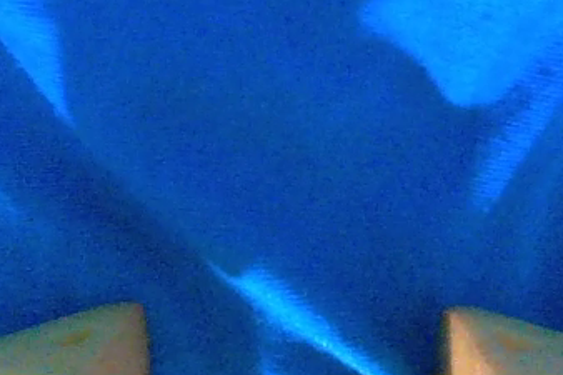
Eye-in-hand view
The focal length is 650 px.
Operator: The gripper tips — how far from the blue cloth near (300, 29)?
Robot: About 1.8 inches straight-line.
